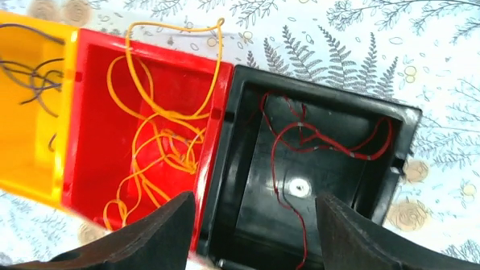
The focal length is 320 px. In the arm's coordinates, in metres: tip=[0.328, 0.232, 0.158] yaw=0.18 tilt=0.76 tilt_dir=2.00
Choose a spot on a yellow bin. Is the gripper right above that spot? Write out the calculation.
Yellow bin: pixel (35, 125)
Where the gripper would land: (293, 156)
Gap right in the picture ≈ -0.280 m
Gap up in the picture ≈ 0.027 m
Picture right, in the arm's axes = (cos(yaw), sin(yaw)) = (cos(0.18), sin(0.18)) = (0.984, 0.179)
Picture up, in the arm's axes = (-sin(yaw), cos(yaw)) = (-0.179, 0.984)
Move = gap right × picture right + gap up × picture up = -0.280 × (0.984, 0.179) + 0.027 × (-0.179, 0.984) = (-0.280, -0.024) m
Goal = tip + move = (0.328, 0.232) + (-0.280, -0.024) = (0.048, 0.208) m
Distance to move = √((-0.280)² + (-0.024)²) = 0.281 m
Lined up (within 0.02 m)? 0.281 ≥ 0.02, so no
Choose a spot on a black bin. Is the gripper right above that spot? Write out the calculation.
Black bin: pixel (251, 236)
Where the gripper would land: (293, 156)
Gap right in the picture ≈ -0.040 m
Gap up in the picture ≈ -0.079 m
Picture right, in the arm's axes = (cos(yaw), sin(yaw)) = (cos(0.18), sin(0.18)) = (0.984, 0.179)
Picture up, in the arm's axes = (-sin(yaw), cos(yaw)) = (-0.179, 0.984)
Move = gap right × picture right + gap up × picture up = -0.040 × (0.984, 0.179) + (-0.079) × (-0.179, 0.984) = (-0.025, -0.085) m
Goal = tip + move = (0.328, 0.232) + (-0.025, -0.085) = (0.303, 0.147) m
Distance to move = √((-0.025)² + (-0.085)²) = 0.089 m
Lined up (within 0.02 m)? 0.089 ≥ 0.02, so no
